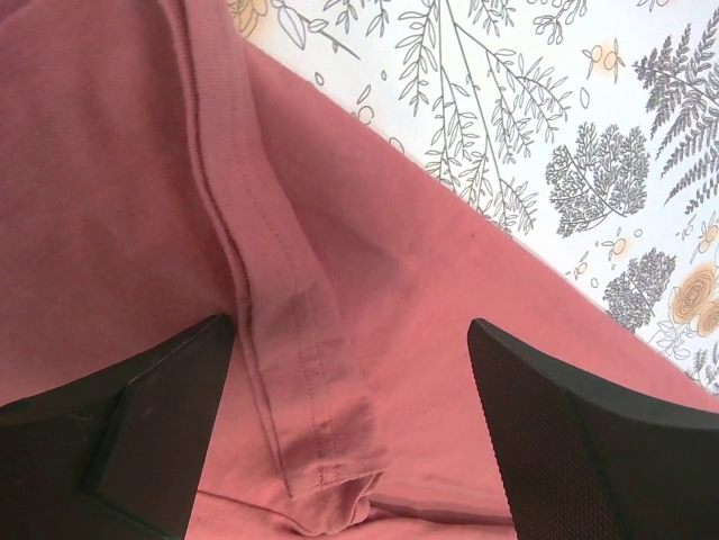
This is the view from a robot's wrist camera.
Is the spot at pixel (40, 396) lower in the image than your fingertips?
Yes.

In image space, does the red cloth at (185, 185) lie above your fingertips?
Yes.

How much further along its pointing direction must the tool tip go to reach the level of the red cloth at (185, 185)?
0.022 m.

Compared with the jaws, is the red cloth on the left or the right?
Left.

